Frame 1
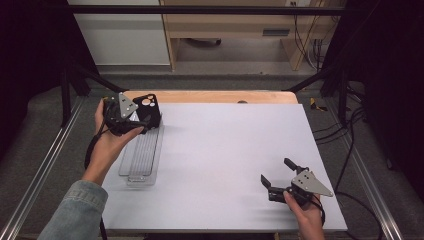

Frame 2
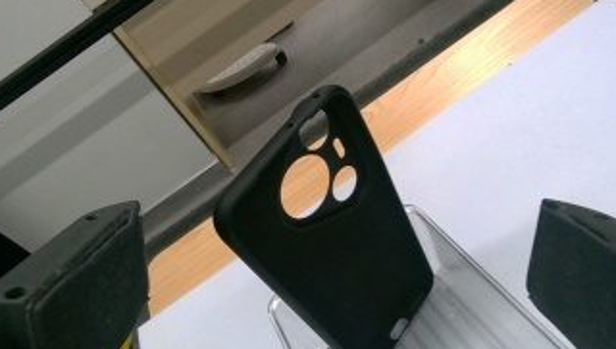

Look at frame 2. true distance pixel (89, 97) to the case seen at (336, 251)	120.6 cm.
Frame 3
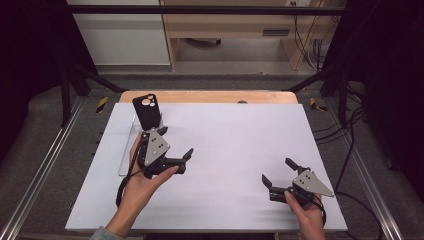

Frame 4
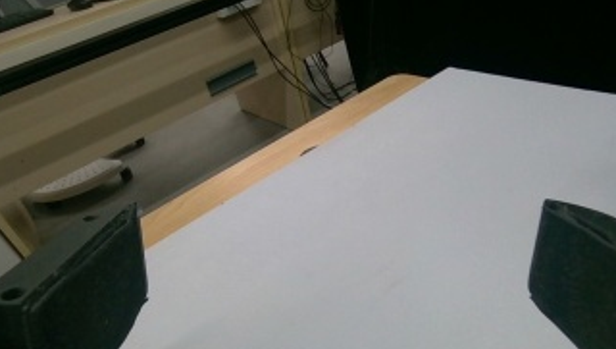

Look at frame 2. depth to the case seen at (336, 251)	19.8 cm.
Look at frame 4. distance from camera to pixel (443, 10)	127.8 cm.
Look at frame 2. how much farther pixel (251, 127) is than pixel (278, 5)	35.3 cm.
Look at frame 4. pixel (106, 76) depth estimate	129.1 cm.
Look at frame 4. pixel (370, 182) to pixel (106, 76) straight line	114.5 cm.
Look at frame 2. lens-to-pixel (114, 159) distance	130.8 cm.
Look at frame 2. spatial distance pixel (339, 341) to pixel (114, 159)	127.1 cm.
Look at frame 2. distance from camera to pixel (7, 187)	120.9 cm.
